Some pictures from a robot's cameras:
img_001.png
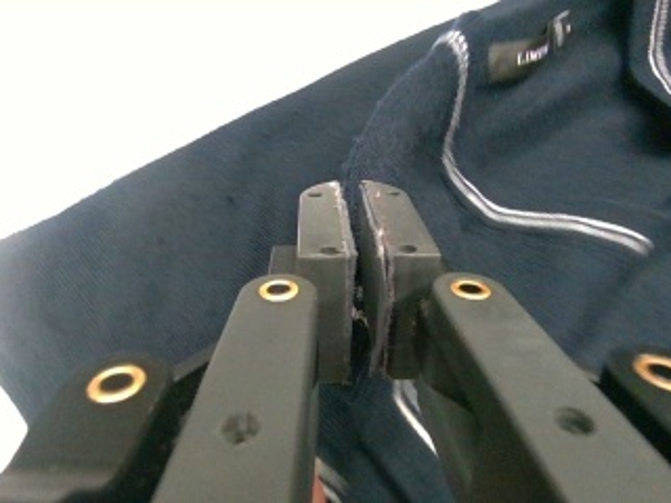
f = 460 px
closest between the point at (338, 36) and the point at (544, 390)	the point at (544, 390)
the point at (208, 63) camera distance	28.0cm
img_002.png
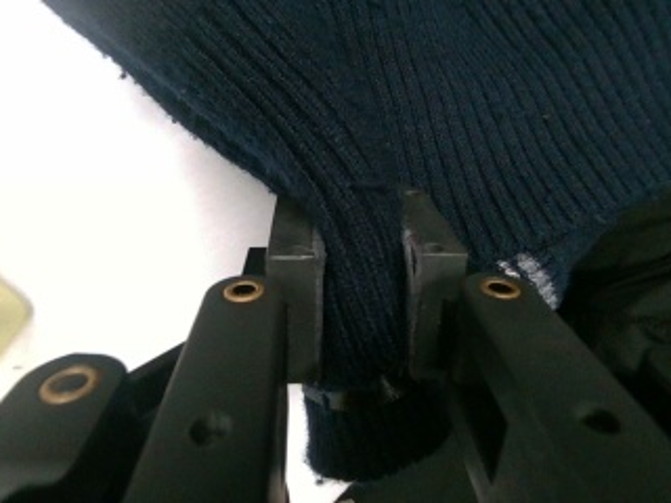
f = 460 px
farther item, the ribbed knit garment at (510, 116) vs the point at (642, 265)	the point at (642, 265)
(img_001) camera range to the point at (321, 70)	28.8cm
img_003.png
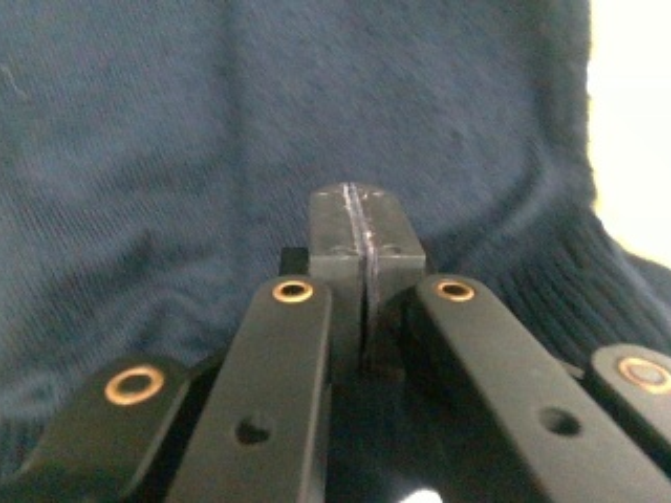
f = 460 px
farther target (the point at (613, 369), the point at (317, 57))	the point at (317, 57)
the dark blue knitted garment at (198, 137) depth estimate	13.9cm
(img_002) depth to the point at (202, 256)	14.4cm
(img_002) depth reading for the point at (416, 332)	8.8cm
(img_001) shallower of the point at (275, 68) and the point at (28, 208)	the point at (28, 208)
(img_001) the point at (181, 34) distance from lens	29.7cm
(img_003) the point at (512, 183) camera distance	14.0cm
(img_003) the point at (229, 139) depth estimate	14.1cm
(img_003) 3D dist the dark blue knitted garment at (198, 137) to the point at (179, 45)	2.8cm
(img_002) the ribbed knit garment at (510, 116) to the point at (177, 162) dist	10.1cm
